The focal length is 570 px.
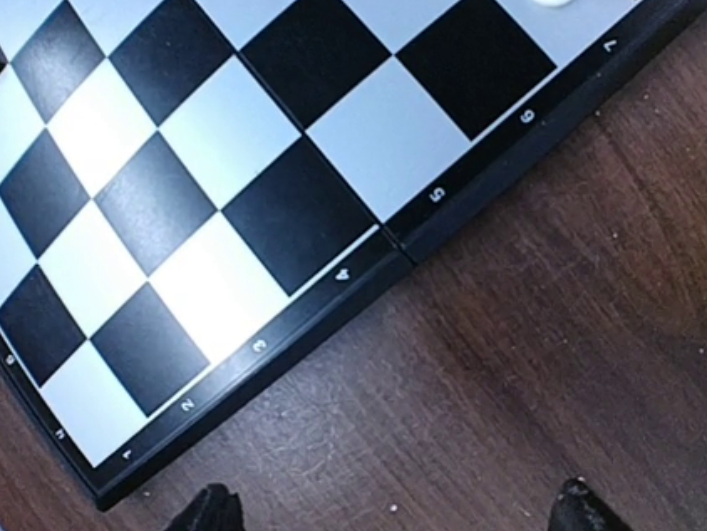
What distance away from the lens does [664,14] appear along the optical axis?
13.0 centimetres

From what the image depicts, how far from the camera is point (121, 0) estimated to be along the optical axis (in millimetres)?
157

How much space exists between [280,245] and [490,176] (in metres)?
0.059

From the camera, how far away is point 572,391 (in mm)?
161

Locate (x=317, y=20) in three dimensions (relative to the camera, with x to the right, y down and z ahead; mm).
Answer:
(-11, -67, 147)

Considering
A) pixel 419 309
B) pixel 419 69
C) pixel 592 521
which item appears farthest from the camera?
pixel 419 309

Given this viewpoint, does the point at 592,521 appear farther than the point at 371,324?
No

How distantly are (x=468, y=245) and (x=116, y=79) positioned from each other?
11.8cm

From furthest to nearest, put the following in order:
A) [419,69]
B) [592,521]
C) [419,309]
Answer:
[419,309], [419,69], [592,521]

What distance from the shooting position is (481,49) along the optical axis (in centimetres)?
14.1

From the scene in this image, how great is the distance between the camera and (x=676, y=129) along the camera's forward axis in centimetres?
14.8

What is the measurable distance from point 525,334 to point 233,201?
9.2 cm

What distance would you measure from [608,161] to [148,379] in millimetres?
153

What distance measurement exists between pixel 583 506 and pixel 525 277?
0.089 meters

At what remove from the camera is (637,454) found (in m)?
0.159

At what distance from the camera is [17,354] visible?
0.176m

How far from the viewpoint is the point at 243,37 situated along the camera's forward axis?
15.1cm

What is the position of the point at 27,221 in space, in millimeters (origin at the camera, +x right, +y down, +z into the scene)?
(-109, -12, 170)

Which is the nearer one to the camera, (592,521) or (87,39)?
(592,521)

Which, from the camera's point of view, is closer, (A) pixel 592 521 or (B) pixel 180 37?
(A) pixel 592 521

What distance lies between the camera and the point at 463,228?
0.532 ft

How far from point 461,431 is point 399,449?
0.020m

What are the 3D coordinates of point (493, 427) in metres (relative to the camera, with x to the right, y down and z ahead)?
(0.042, 0.050, 0.166)
